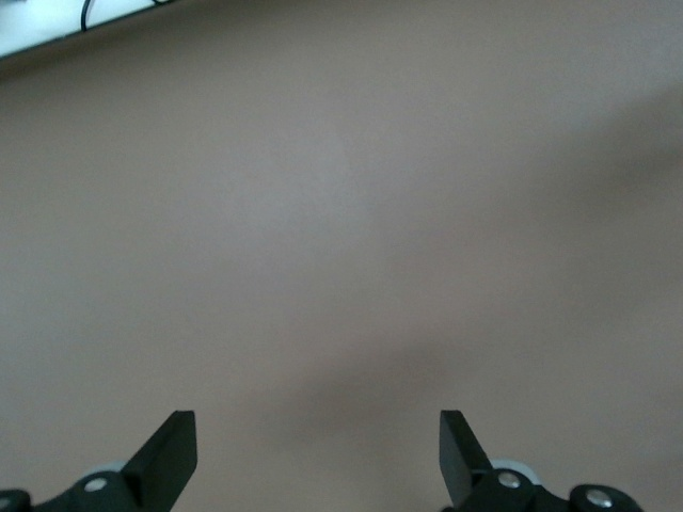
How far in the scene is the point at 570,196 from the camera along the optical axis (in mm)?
642

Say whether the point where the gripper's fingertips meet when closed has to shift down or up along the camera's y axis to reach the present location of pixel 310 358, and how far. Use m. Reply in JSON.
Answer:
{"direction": "down", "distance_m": 0.089}

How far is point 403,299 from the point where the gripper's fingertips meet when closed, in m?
0.48

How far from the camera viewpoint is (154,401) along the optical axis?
0.63m

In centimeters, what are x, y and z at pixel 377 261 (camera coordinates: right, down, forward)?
(5.0, 0.2, 63.7)

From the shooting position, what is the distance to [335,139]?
2.074 ft

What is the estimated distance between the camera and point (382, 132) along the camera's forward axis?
0.63m

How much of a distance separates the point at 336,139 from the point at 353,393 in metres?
0.39

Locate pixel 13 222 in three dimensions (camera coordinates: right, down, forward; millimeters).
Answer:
(-504, -58, 623)

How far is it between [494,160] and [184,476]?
0.62m

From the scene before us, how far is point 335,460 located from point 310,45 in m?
0.64

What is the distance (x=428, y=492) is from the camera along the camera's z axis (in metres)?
0.65

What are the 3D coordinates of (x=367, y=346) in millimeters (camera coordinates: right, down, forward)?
(35, 132, 639)

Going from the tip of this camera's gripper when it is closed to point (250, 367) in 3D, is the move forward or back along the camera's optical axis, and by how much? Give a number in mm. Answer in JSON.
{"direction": "forward", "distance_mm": 471}

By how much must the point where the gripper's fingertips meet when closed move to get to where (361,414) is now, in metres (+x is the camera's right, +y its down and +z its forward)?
(0.036, 0.176, 0.476)

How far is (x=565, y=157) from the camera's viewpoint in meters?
0.64

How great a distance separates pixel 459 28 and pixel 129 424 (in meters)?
0.80

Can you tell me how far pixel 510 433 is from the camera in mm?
645

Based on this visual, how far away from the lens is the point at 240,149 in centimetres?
62.9

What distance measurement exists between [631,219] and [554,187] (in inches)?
5.24

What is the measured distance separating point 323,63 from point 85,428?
66.9 cm

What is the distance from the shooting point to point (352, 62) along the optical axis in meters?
0.63
